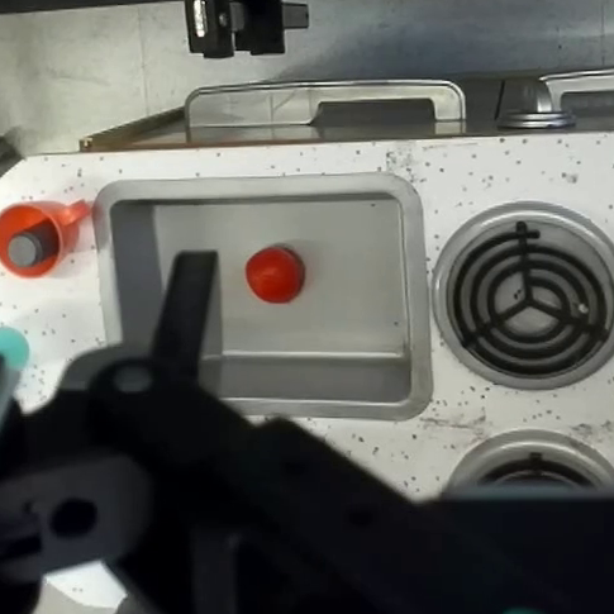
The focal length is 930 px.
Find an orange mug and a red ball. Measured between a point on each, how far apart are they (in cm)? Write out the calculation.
Orange mug: pixel (36, 227), depth ≈ 67.2 cm
Red ball: pixel (272, 265), depth ≈ 73.7 cm
Difference in the image plane ≈ 17.1 cm
Depth difference = 73.7 − 67.2 = 6.5 cm
Straight-line distance = √(difference in the image plane² + depth difference²) = √(17.1² + 6.5²) = 18.3 cm
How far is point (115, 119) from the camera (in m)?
1.307
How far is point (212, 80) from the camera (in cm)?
126.5
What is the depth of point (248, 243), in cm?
76.4
